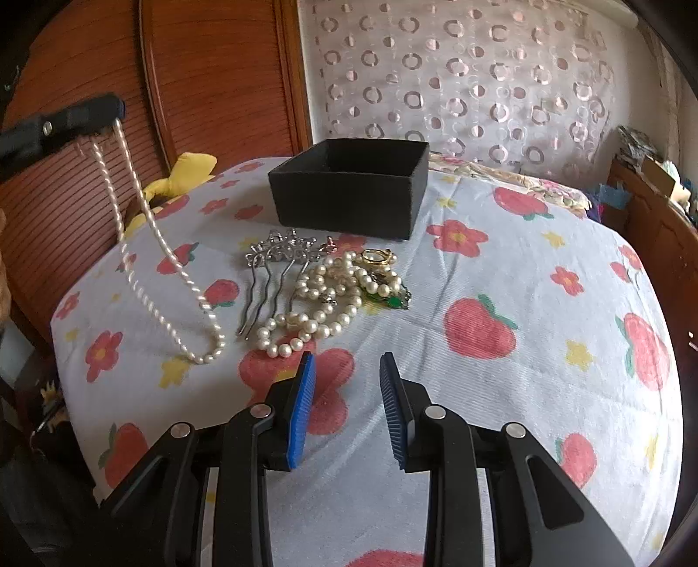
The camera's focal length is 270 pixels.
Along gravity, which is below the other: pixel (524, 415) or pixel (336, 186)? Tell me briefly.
The one that's lower is pixel (524, 415).
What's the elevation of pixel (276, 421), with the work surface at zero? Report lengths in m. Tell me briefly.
Relative to the work surface, the height of pixel (276, 421) is 0.047 m.
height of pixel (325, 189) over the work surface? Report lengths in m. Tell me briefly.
Relative to the work surface, the height of pixel (325, 189) is 0.042 m.
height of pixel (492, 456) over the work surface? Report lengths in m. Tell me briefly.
Pixel (492, 456) is 0.046 m above the work surface.
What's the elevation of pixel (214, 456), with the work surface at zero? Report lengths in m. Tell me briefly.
Relative to the work surface, the height of pixel (214, 456) is 0.052 m.
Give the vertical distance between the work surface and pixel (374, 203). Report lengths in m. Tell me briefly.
Measured up from the work surface, pixel (374, 203) is at 0.033 m.
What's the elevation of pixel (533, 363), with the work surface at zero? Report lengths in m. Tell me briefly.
Relative to the work surface, the height of pixel (533, 363) is 0.000 m.
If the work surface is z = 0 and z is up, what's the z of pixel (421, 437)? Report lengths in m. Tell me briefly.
Relative to the work surface, the height of pixel (421, 437) is 0.045 m.
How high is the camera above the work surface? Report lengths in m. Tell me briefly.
The lens's height over the work surface is 0.127 m.
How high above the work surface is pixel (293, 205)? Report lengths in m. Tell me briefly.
Measured up from the work surface, pixel (293, 205) is at 0.024 m.
